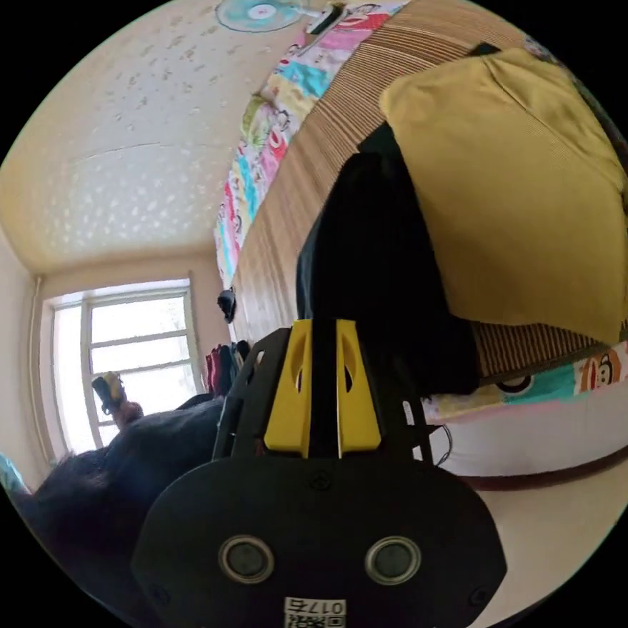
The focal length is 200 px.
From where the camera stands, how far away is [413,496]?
3.5 cm

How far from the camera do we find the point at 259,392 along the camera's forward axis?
0.242 ft

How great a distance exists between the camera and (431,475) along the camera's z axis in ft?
0.127

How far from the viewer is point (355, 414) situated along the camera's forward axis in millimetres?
66

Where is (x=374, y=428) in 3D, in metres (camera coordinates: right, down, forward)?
(0.021, 0.039, 0.061)

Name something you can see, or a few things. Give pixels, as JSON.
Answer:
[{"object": "black long pants", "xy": [377, 262]}, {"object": "woven bed mat", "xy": [313, 155]}, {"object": "window", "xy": [127, 355]}, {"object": "mustard-yellow garment", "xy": [520, 191]}]

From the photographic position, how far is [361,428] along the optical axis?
6.1cm

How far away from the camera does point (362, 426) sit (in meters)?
0.062

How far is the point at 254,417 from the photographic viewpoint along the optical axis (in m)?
0.064

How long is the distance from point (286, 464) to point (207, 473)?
0.079ft

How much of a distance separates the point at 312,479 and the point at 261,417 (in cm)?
3.0

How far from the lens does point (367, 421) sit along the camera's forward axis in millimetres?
63

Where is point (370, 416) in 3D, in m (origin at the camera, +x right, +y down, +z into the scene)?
(0.020, 0.037, 0.064)
